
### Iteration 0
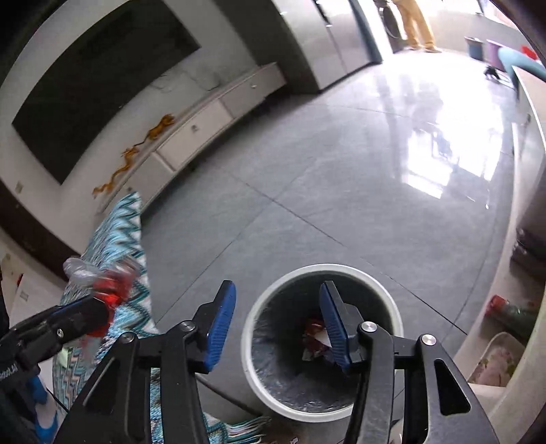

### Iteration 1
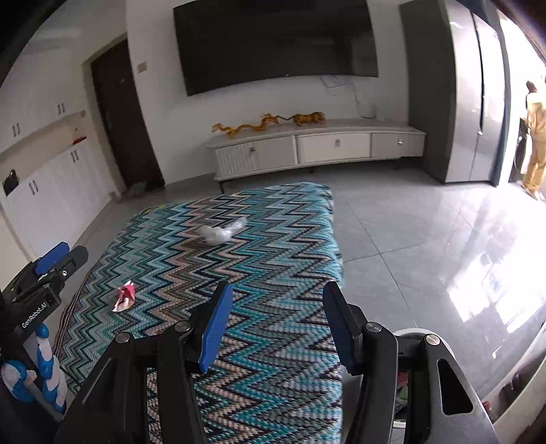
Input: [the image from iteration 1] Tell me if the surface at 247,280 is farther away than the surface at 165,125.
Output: no
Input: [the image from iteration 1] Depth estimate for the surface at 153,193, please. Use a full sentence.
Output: The surface at 153,193 lies at roughly 1832 millimetres from the camera.
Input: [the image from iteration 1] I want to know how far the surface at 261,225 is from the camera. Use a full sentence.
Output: The surface at 261,225 lies at roughly 430 millimetres from the camera.
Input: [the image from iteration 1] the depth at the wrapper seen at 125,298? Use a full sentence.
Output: Judging by eye, the wrapper seen at 125,298 is 288 millimetres from the camera.
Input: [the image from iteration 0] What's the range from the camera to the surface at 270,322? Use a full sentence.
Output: Measured from the camera, the surface at 270,322 is 349 millimetres away.
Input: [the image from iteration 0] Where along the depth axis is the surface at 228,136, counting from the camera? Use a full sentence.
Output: Relative to the camera, the surface at 228,136 sits at a depth of 1564 millimetres.
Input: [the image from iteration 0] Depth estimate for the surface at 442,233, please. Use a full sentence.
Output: From where the picture was taken, the surface at 442,233 is about 483 millimetres away.
